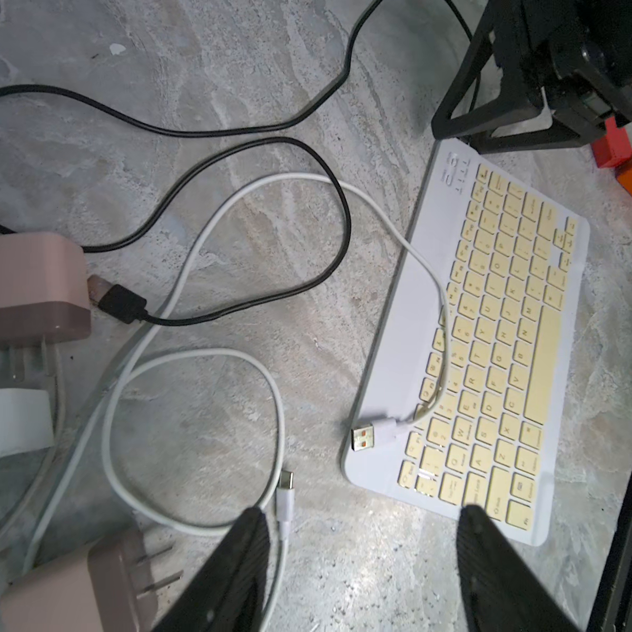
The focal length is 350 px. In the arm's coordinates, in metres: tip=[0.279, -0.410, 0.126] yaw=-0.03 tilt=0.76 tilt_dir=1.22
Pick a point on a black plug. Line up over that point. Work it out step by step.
Black plug: at (112, 297)
Spot straight below the gripper: (302, 466)
Gap right in the picture ≈ -0.104 m
Gap up in the picture ≈ 0.083 m
Picture right, in the arm's axes = (cos(yaw), sin(yaw)) = (cos(-0.03), sin(-0.03)) = (1.000, -0.030)
Picture up, in the arm's axes = (-sin(yaw), cos(yaw)) = (0.030, 1.000)
Move = gap right × picture right + gap up × picture up = -0.104 × (1.000, -0.030) + 0.083 × (0.030, 1.000) = (-0.102, 0.086) m
Target = tip + move = (0.279, -0.410) + (-0.102, 0.086) = (0.177, -0.324) m
Distance to move = √((-0.102)² + 0.086²) = 0.133 m
Lined up already (within 0.02 m)? 0.133 ≥ 0.02, so no
